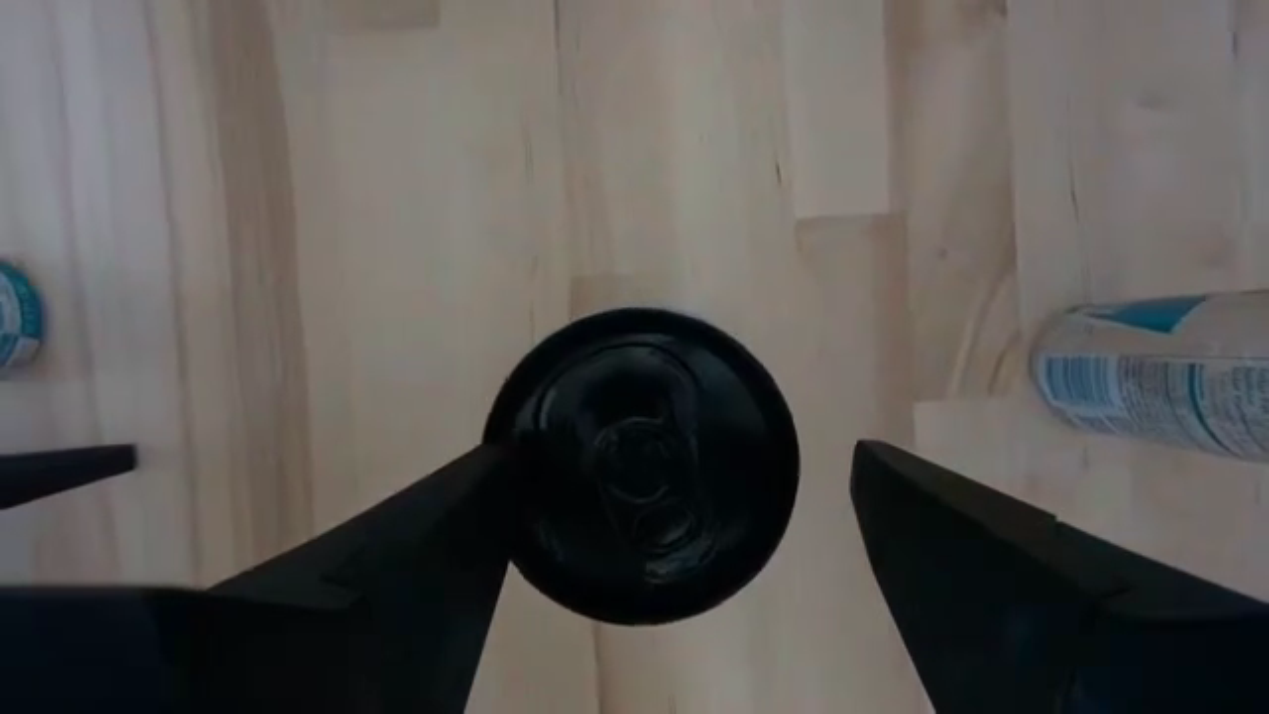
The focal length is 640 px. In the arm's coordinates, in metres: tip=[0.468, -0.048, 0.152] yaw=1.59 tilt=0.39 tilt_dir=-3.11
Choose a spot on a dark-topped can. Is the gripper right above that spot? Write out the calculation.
Dark-topped can: pixel (643, 467)
Where the gripper would land: (698, 475)
Offset right in the image ≈ -0.009 m
Offset up in the image ≈ 0.002 m
Image right, in the arm's axes = (cos(yaw), sin(yaw)) = (cos(1.59), sin(1.59)) = (-0.019, 1.000)
Image up, in the arm's axes = (-sin(yaw), cos(yaw)) = (-1.000, -0.019)
Move = offset right × image right + offset up × image up = -0.009 × (-0.019, 1.000) + 0.002 × (-1.000, -0.019) = (-0.002, -0.009) m
Goal = tip + move = (0.468, -0.048) + (-0.002, -0.009) = (0.466, -0.057) m
Length of the move = √((-0.002)² + (-0.009)²) = 0.009 m
Lined up (within 0.02 m)? 0.009 < 0.02, so yes
